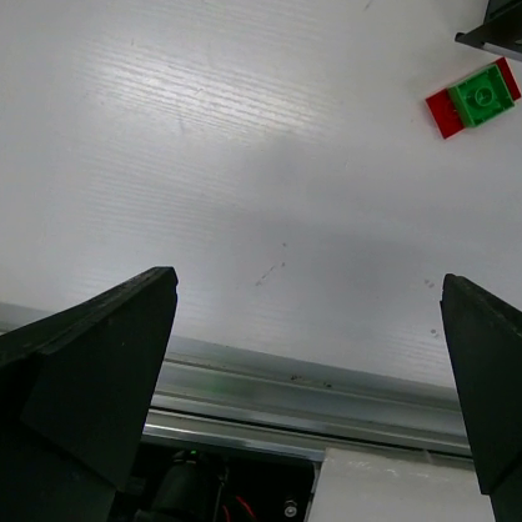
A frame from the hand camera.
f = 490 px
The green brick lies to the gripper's right.
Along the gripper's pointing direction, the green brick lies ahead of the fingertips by 20.4 centimeters.
